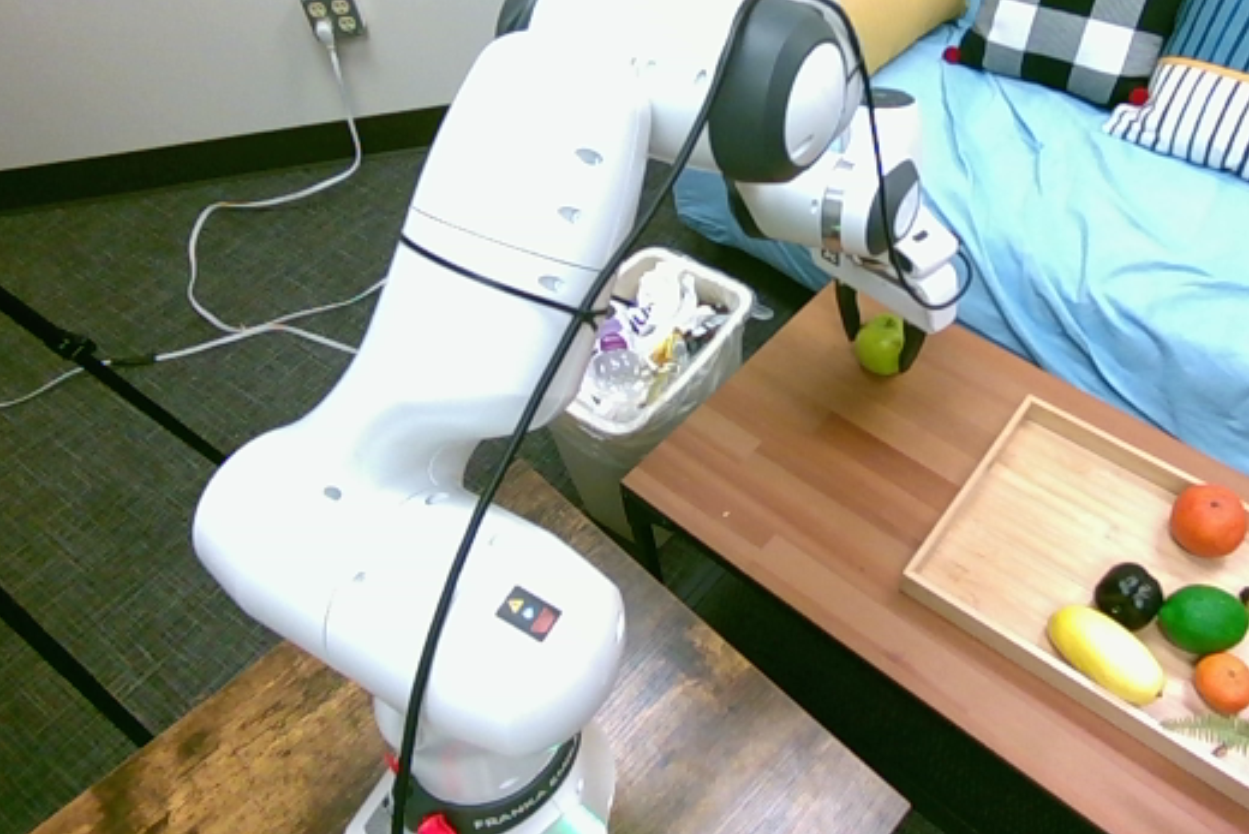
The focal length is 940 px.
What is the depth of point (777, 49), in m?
0.499
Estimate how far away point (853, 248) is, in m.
0.920
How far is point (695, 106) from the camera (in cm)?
51.7
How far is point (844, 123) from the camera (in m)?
0.706
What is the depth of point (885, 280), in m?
1.061
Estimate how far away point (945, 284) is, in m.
1.013
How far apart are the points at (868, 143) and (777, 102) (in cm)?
42.6
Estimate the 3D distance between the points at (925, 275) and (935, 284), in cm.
1.5
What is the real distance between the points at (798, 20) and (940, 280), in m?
0.540
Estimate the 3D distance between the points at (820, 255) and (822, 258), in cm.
0.4
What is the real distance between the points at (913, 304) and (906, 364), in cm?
10.8
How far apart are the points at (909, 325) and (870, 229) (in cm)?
21.7
